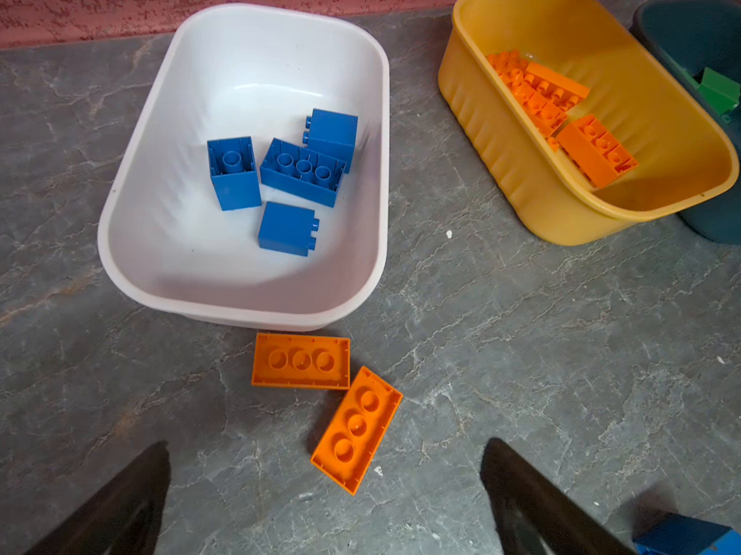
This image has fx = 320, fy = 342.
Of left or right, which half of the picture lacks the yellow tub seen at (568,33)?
left
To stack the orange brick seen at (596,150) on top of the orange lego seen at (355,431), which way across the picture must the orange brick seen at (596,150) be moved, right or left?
left
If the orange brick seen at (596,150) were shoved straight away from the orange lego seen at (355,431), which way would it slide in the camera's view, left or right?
right
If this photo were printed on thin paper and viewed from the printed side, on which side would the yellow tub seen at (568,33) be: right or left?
right
